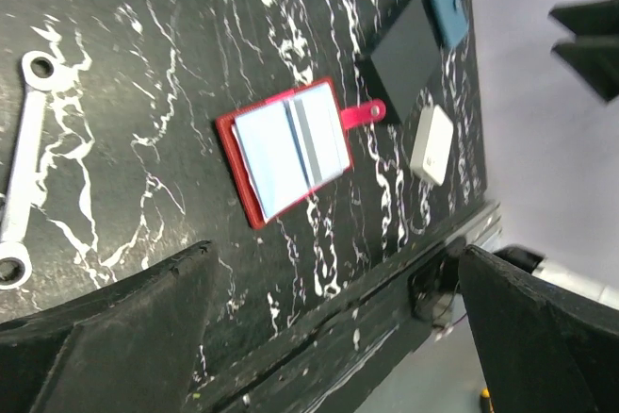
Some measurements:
For the fingers to line up with the wrench at column 46, row 74, the hand should shift 178 millimeters to the left.
Along the tool axis, the wrench at column 46, row 74 sits beyond the tool tip by 133 millimeters.
